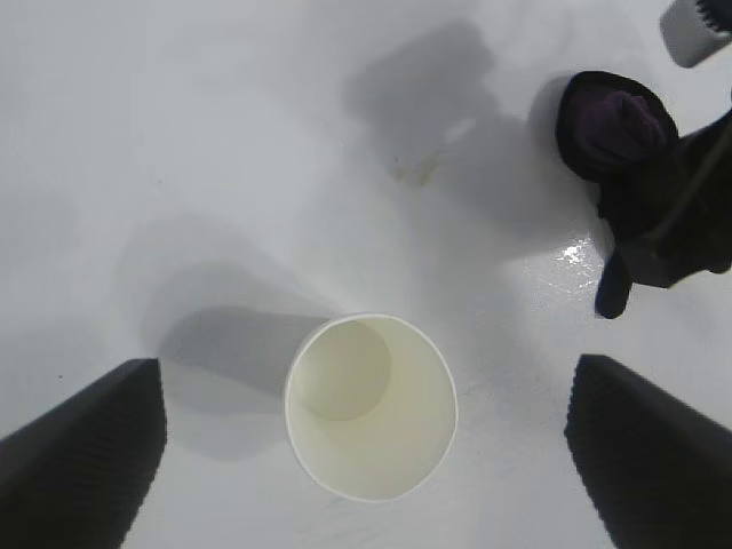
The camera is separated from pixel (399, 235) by 29.9 centimeters.
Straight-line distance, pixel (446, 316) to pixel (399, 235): 5.0 centimeters.
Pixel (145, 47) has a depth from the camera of 26.3 centimeters.
